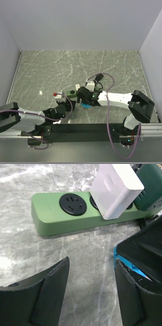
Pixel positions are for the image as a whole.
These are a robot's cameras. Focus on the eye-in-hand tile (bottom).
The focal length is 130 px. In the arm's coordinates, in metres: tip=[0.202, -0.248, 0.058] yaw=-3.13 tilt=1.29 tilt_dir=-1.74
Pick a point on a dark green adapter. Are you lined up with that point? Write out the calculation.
Dark green adapter: at (158, 184)
Spot straight below the gripper: (75, 267)
Offset right in the picture ≈ 0.072 m
Offset up in the picture ≈ 0.108 m
Picture right, in the arm's axes = (cos(yaw), sin(yaw)) = (cos(-3.13), sin(-3.13)) = (-1.000, -0.012)
Picture up, in the arm's axes = (-sin(yaw), cos(yaw)) = (0.012, -1.000)
Move = offset right * picture right + offset up * picture up = 0.072 * (-1.000, -0.012) + 0.108 * (0.012, -1.000) = (-0.071, -0.109) m
New position = tip + move = (0.202, -0.248) + (-0.071, -0.109) = (0.131, -0.357) m
Length of the move = sqrt((-0.071)^2 + (-0.109)^2) = 0.130 m
Lined up (within 0.02 m)? 0.130 >= 0.02, so no
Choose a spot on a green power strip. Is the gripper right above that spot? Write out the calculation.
Green power strip: at (54, 214)
Spot straight below the gripper: (75, 267)
Offset right in the picture ≈ -0.045 m
Offset up in the picture ≈ 0.052 m
Picture right, in the arm's axes = (cos(yaw), sin(yaw)) = (cos(-3.13), sin(-3.13)) = (-1.000, -0.012)
Picture up, in the arm's axes = (-sin(yaw), cos(yaw)) = (0.012, -1.000)
Move = offset right * picture right + offset up * picture up = -0.045 * (-1.000, -0.012) + 0.052 * (0.012, -1.000) = (0.046, -0.051) m
New position = tip + move = (0.202, -0.248) + (0.046, -0.051) = (0.248, -0.299) m
Length of the move = sqrt(0.046^2 + (-0.051)^2) = 0.069 m
Lined up (within 0.02 m)? 0.069 >= 0.02, so no
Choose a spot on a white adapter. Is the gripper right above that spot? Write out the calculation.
White adapter: at (116, 189)
Spot straight below the gripper: (75, 267)
Offset right in the picture ≈ 0.006 m
Offset up in the picture ≈ 0.075 m
Picture right, in the arm's axes = (cos(yaw), sin(yaw)) = (cos(-3.13), sin(-3.13)) = (-1.000, -0.012)
Picture up, in the arm's axes = (-sin(yaw), cos(yaw)) = (0.012, -1.000)
Move = offset right * picture right + offset up * picture up = 0.006 * (-1.000, -0.012) + 0.075 * (0.012, -1.000) = (-0.005, -0.075) m
New position = tip + move = (0.202, -0.248) + (-0.005, -0.075) = (0.197, -0.323) m
Length of the move = sqrt((-0.005)^2 + (-0.075)^2) = 0.075 m
Lined up (within 0.02 m)? 0.075 >= 0.02, so no
